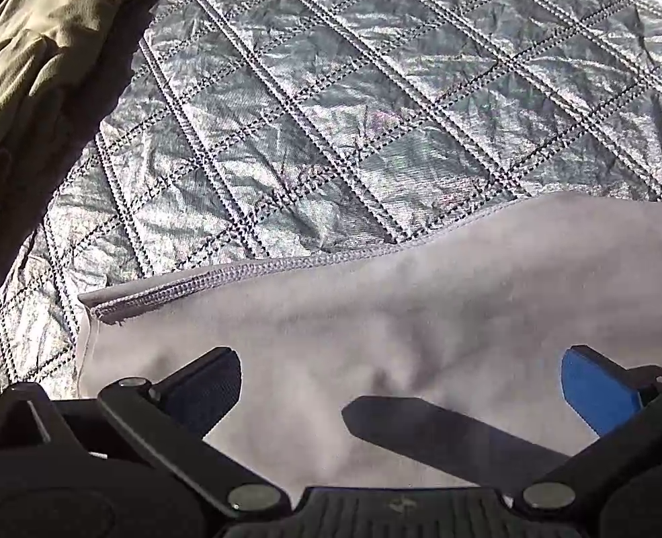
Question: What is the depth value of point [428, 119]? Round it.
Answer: 22 cm.

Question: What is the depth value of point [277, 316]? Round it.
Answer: 18 cm.

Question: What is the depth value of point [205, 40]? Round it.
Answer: 28 cm.

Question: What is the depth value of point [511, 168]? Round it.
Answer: 20 cm.

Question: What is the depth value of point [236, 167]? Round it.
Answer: 23 cm.

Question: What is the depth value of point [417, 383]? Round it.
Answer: 17 cm.

